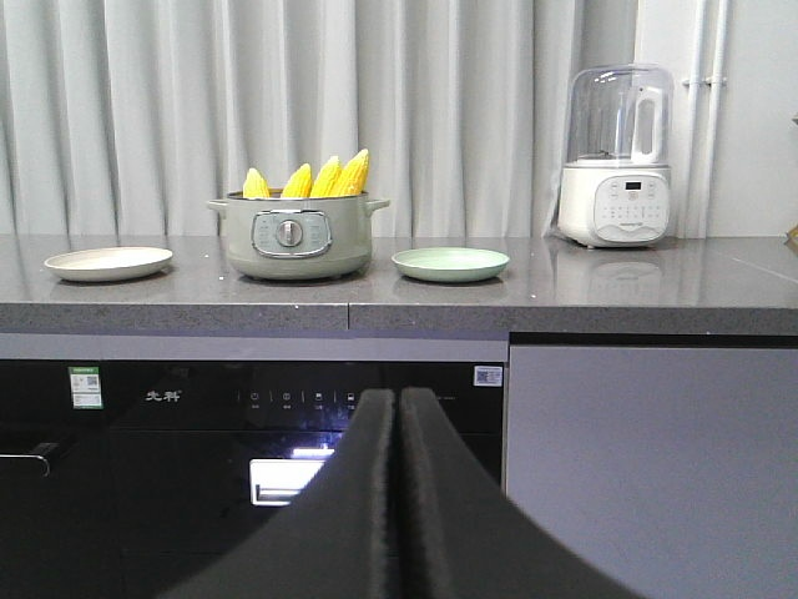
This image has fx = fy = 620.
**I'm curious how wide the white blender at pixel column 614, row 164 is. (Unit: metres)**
0.226 m

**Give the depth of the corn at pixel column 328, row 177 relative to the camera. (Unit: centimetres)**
111.6 cm

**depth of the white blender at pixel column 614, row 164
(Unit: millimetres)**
1272 mm

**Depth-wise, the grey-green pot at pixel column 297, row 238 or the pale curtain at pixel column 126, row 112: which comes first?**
the grey-green pot

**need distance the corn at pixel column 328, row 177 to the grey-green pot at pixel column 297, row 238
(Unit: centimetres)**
21.4 cm

